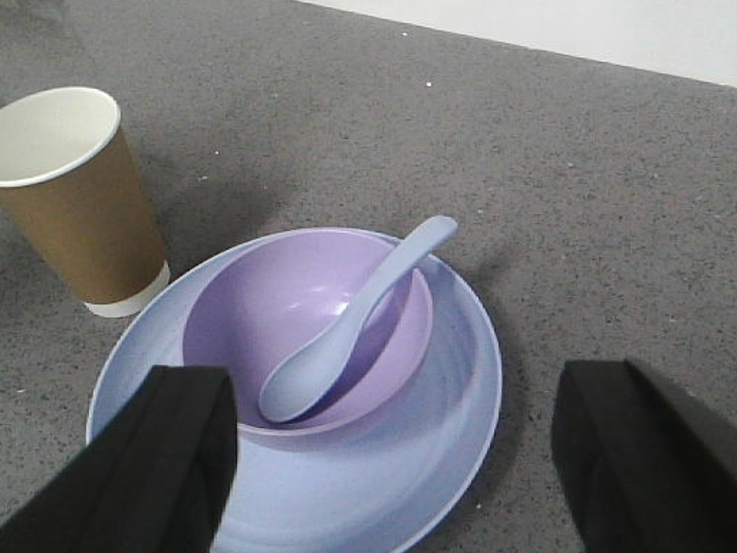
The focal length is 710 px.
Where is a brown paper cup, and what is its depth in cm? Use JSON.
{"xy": [63, 196], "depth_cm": 39.1}
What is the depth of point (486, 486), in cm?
36.6
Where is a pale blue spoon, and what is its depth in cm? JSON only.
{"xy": [351, 319], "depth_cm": 40.1}
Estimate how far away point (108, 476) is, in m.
0.088
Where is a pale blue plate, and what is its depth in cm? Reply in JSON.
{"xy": [436, 405], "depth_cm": 39.1}
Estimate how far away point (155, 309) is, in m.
0.442
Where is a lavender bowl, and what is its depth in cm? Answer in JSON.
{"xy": [243, 313], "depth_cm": 42.2}
